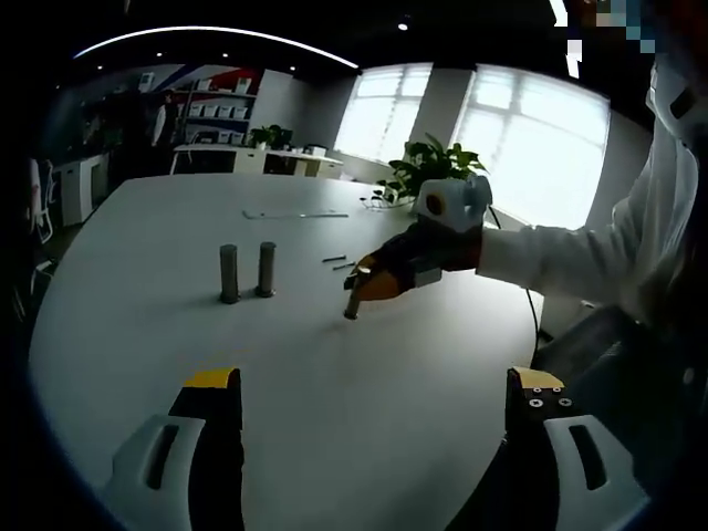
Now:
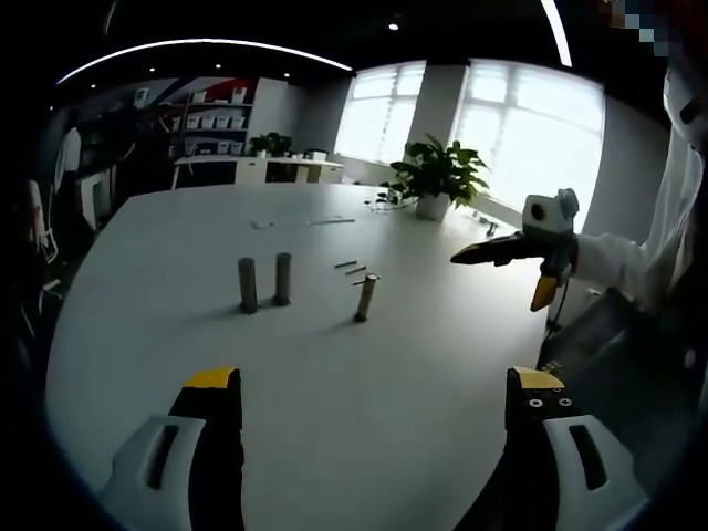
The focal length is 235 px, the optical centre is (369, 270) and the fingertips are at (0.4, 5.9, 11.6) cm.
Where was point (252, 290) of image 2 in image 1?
[233, 279]
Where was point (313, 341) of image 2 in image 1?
[295, 336]
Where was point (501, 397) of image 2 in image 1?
[497, 399]
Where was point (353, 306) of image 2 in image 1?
[340, 303]
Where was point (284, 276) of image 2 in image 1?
[268, 266]
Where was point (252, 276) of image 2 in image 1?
[234, 264]
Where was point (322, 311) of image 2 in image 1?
[307, 305]
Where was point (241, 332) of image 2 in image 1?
[223, 322]
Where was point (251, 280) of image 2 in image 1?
[233, 268]
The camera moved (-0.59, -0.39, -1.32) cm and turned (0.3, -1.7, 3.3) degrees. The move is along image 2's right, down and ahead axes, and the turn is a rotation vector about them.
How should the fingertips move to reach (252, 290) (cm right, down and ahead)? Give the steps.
Same point in image 1: (233, 279)
Lens distortion: too large to triangulate
Depth ≈ 24.6 cm
Right of the camera ≈ -13.4 cm
Down from the camera ≈ 2.3 cm
From the fingertips = (right, down, depth) − fingertips = (-13.4, 2.3, 24.6) − (0.4, 5.9, 11.6) = (-13.8, -3.6, 13.0) cm
Between the fingers? no
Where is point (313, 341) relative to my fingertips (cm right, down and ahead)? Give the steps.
Same point in image 1: (295, 336)
Lens distortion: small
With the camera's turn undone = (295, 336) rotated by (-0.3, 1.7, -3.3) degrees = (306, 341)
Disparity in x = 306 − 313 = -7 px, too small to triangulate
Depth ≈ 24.5 cm
Right of the camera ≈ -6.1 cm
Down from the camera ≈ 7.8 cm
From the fingertips = (right, down, depth) − fingertips = (-6.1, 7.8, 24.5) − (0.4, 5.9, 11.6) = (-6.5, 1.9, 12.9) cm
Between the fingers? no
